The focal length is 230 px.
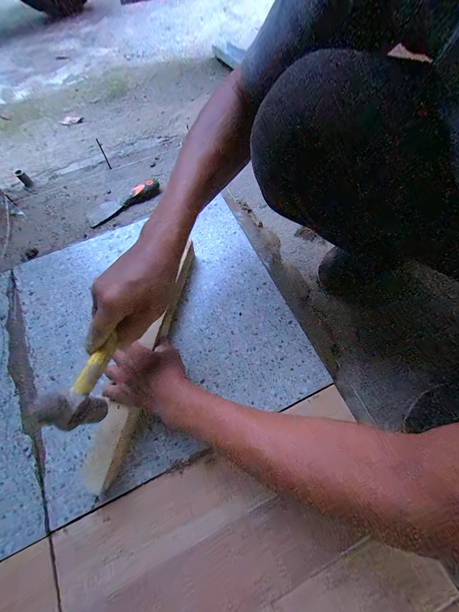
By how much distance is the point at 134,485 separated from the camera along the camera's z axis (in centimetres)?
36.2

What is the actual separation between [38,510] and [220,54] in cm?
179.0

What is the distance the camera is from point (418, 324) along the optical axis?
405mm

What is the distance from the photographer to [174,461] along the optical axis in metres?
0.37

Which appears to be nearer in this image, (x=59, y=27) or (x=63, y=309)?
(x=63, y=309)

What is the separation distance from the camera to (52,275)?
1.645ft

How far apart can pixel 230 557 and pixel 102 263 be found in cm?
56.3

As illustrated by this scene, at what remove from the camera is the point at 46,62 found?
44.17 inches

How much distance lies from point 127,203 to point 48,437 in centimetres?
53.6

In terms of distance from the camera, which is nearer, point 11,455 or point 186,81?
point 11,455

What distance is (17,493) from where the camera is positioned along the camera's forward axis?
1.197 feet

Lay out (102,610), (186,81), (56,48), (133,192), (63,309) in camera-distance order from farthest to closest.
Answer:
(56,48), (186,81), (133,192), (63,309), (102,610)

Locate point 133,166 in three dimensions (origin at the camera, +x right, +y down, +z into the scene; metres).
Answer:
(-0.272, -0.395, 0.659)

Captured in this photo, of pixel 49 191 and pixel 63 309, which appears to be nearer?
pixel 63 309

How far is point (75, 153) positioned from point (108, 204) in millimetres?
337

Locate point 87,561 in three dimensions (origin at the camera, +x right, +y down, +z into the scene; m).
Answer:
(-0.203, 0.366, 0.333)

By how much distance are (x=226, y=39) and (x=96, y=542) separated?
1.90 meters

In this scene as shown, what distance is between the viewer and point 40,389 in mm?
422

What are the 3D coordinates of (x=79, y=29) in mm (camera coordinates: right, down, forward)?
(-770, -1421, 1194)

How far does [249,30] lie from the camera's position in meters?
1.26

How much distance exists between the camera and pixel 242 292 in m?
0.48

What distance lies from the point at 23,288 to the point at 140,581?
548mm

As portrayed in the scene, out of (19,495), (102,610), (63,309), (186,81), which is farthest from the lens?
(186,81)
